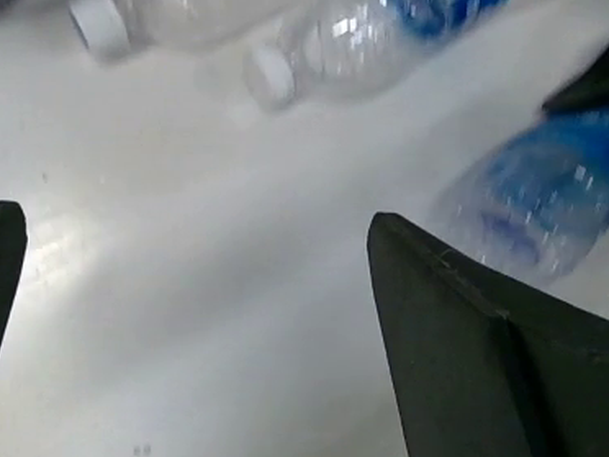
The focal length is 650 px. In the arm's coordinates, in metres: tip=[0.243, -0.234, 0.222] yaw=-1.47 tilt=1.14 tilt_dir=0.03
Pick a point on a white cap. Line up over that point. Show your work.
White cap: pixel (102, 23)
Going straight down, the gripper lands at: (144, 273)
Gap right in the picture ≈ -0.028 m
Gap up in the picture ≈ 0.117 m
Picture right, in the arm's axes = (cos(yaw), sin(yaw)) = (cos(-1.47), sin(-1.47)) = (0.101, -0.995)
Picture up, in the arm's axes = (-sin(yaw), cos(yaw)) = (0.995, 0.101)
Move = gap right × picture right + gap up × picture up = -0.028 × (0.101, -0.995) + 0.117 × (0.995, 0.101) = (0.114, 0.040) m
Goal = tip + move = (0.243, -0.234) + (0.114, 0.040) = (0.357, -0.194) m
Length of the move = √(0.114² + 0.040²) = 0.121 m
Lined up before the move (within 0.02 m)? 0.121 ≥ 0.02, so no
